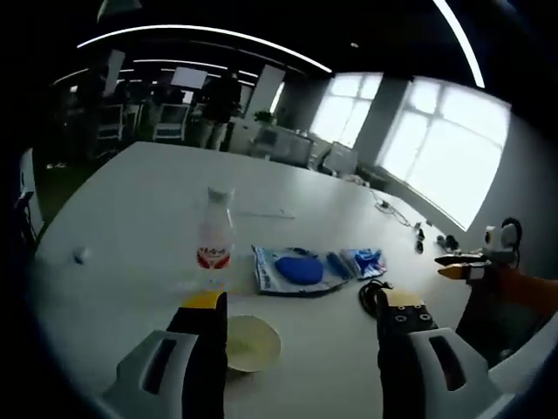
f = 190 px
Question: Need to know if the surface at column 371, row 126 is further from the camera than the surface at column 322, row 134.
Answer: no

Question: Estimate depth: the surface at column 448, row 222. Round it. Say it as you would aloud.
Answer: five feet

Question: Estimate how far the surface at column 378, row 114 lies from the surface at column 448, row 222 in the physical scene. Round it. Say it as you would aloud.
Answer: seven feet

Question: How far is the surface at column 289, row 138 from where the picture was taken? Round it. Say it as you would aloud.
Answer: seven feet

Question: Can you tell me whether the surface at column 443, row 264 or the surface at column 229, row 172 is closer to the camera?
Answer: the surface at column 443, row 264

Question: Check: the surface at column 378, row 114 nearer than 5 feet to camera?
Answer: no

